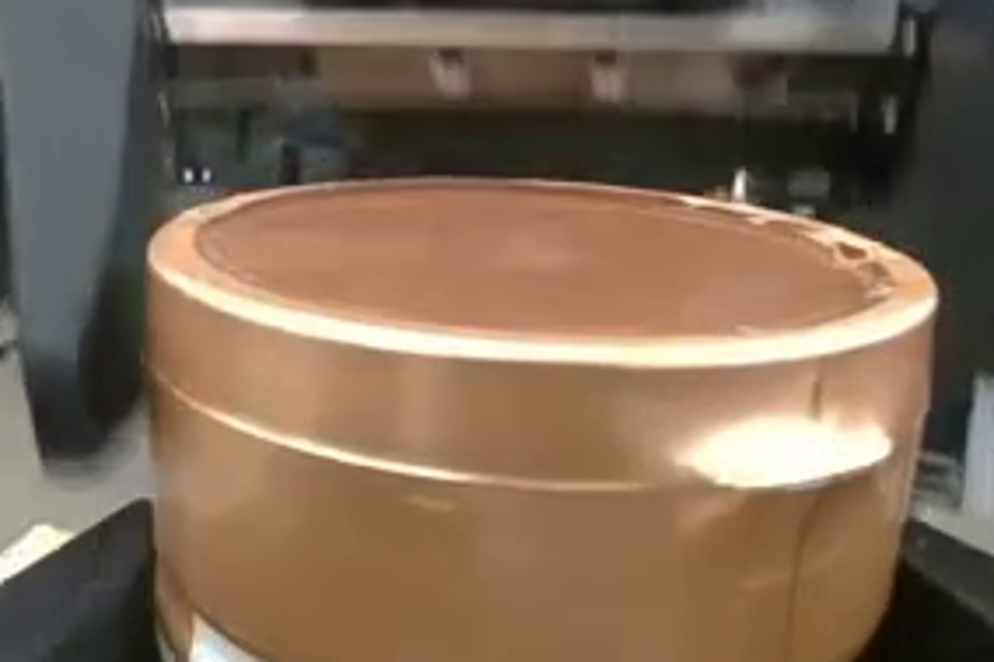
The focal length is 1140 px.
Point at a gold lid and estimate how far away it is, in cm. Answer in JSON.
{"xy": [540, 397], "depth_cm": 6.5}
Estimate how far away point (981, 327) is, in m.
0.113
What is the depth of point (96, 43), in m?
0.111
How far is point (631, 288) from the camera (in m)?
0.083
